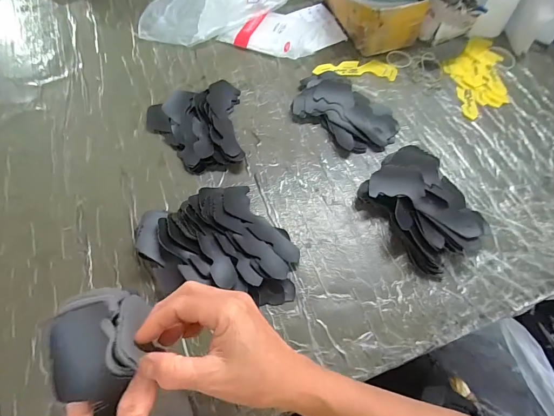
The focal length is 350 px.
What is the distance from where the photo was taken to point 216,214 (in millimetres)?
455

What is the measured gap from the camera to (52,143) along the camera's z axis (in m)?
0.529

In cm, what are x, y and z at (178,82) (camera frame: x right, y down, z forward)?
(-17.0, -21.7, 60.1)

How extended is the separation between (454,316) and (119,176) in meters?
0.483

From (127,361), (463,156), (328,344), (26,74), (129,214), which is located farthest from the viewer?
(26,74)

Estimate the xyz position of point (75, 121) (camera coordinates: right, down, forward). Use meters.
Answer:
(-0.320, -0.137, 0.552)

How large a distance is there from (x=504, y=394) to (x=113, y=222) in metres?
0.725

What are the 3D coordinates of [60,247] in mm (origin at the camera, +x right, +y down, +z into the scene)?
(-280, 51, 448)

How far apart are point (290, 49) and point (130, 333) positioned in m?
0.535

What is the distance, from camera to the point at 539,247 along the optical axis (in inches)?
17.81

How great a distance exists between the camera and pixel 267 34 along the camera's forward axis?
63.8 cm

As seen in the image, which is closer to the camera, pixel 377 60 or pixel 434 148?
pixel 434 148

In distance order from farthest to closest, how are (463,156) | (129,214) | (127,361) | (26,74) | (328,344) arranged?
1. (26,74)
2. (463,156)
3. (129,214)
4. (328,344)
5. (127,361)

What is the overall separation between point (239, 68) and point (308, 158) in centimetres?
22.6

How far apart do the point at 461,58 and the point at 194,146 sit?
50.1 cm

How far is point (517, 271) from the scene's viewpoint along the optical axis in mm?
439

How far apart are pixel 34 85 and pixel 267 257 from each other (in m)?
0.513

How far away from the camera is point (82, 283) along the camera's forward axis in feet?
1.403

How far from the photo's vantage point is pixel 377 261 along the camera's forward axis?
448 millimetres

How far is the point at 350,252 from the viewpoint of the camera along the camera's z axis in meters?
0.456

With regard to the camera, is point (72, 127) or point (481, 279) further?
point (72, 127)

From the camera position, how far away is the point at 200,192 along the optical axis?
48.4 cm

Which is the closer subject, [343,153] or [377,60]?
[343,153]
